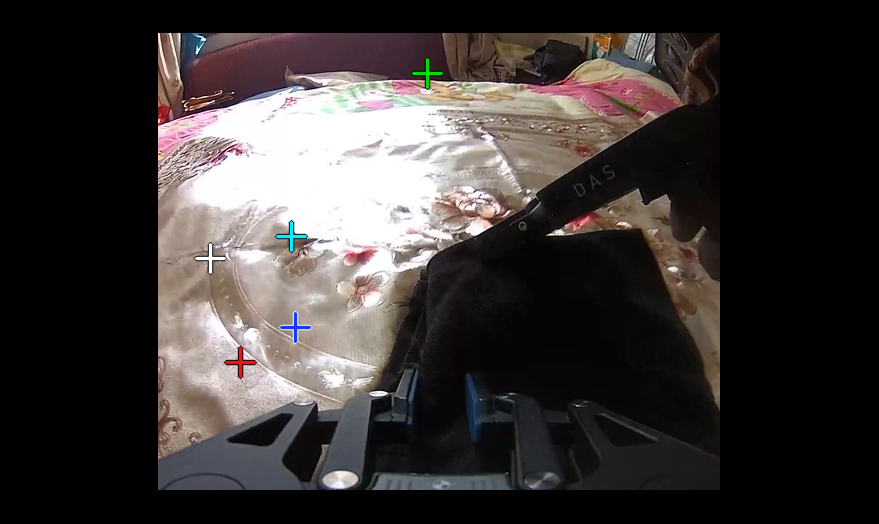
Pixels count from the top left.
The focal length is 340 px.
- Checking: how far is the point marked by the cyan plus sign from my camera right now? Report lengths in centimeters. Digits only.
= 31.4
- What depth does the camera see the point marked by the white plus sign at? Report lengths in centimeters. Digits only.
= 28.5
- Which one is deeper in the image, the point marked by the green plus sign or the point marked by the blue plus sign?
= point marked by the green plus sign
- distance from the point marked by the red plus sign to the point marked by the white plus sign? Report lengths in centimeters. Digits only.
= 13.7
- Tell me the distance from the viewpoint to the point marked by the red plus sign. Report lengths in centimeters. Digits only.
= 20.7
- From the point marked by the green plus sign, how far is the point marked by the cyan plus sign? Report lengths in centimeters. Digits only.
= 191.2
